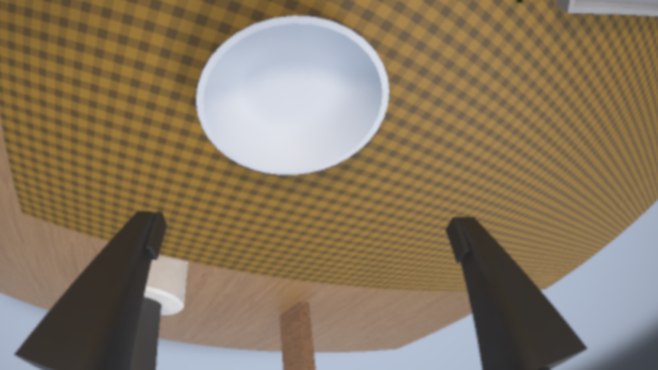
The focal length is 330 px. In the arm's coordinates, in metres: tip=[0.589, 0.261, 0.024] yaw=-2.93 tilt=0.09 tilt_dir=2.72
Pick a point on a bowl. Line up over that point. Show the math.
Bowl: pixel (292, 96)
Spot straight below the gripper: (293, 92)
Error right in the picture ≈ 0.000 m
Error up in the picture ≈ -0.002 m
Picture right, in the arm's axes = (cos(yaw), sin(yaw)) = (cos(-2.93), sin(-2.93)) = (-0.978, -0.210)
Picture up, in the arm's axes = (-sin(yaw), cos(yaw)) = (0.210, -0.978)
Move = error right * picture right + error up * picture up = 0.000 * (-0.978, -0.210) + (-0.002) * (0.210, -0.978) = (0.000, 0.002) m
New position = tip + move = (0.589, 0.261) + (0.000, 0.002) = (0.589, 0.263) m
Distance to move = sqrt(0.000^2 + 0.002^2) = 0.002 m
Lined up before the move (within 0.02 m)? 0.002 < 0.02, so yes
